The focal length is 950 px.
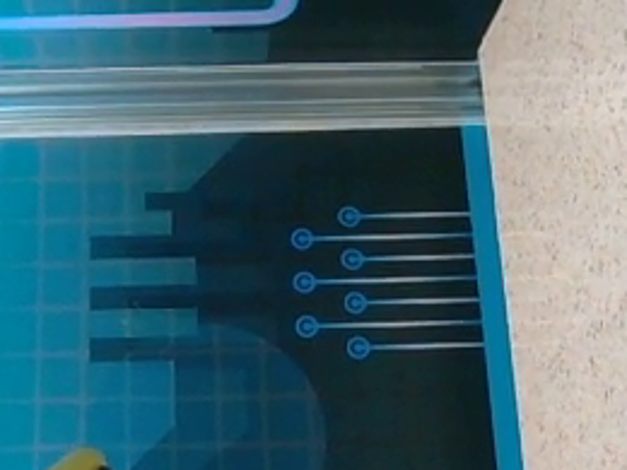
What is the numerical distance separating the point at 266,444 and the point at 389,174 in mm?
247

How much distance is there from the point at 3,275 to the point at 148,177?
0.144m

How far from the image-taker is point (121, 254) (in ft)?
2.476

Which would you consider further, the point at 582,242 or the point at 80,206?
the point at 80,206

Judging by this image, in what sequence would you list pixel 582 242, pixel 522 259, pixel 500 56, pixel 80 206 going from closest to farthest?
pixel 582 242
pixel 522 259
pixel 500 56
pixel 80 206

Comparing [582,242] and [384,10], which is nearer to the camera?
[582,242]

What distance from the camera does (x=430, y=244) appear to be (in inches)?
31.03

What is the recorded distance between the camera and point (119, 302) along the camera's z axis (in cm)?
73.9

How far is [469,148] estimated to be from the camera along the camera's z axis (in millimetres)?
816

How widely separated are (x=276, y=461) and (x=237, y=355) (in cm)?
8.8

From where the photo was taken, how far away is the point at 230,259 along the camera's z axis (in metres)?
0.764

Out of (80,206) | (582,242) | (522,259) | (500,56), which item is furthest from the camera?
(80,206)

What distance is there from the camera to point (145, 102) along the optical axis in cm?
79.3

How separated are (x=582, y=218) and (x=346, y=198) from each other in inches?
10.29

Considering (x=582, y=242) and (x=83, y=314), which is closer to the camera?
(x=582, y=242)

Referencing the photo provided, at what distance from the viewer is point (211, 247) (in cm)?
76.6

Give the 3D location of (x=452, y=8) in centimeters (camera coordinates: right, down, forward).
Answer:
(9.8, -16.5, 75.6)

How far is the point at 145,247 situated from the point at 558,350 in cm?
33.2

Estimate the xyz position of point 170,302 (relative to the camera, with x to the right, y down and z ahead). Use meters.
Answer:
(-0.114, 0.053, 0.744)

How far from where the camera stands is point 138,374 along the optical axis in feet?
2.353

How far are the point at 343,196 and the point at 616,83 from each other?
29.9 centimetres

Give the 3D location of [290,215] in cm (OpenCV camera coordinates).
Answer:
(-2.1, -1.4, 78.5)

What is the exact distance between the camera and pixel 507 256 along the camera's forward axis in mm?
687
